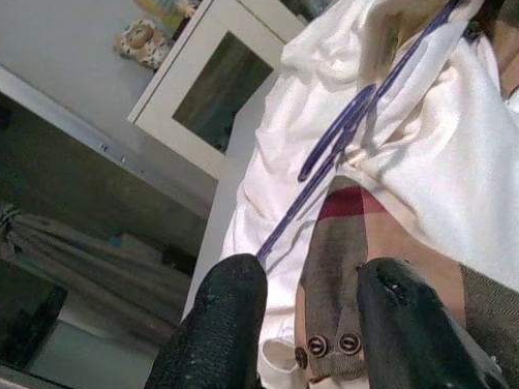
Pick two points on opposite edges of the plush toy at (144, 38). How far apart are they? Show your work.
Physical span: about 10.9 cm
Endpoints: (135, 58), (152, 23)
Span in the image = sqrt((152 - 135)^2 + (58 - 23)^2) = 39 px
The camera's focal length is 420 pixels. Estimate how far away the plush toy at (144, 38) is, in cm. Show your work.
Depth = focal length * physical span / span in the image = 420 * 10.9 / 39 = 117.4 cm
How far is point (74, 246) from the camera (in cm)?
125.3
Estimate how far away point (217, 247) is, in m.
0.540
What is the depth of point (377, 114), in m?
0.258
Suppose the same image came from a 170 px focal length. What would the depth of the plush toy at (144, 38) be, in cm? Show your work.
Depth = focal length * physical span / span in the image = 170 * 10.9 / 39 = 47.5 cm
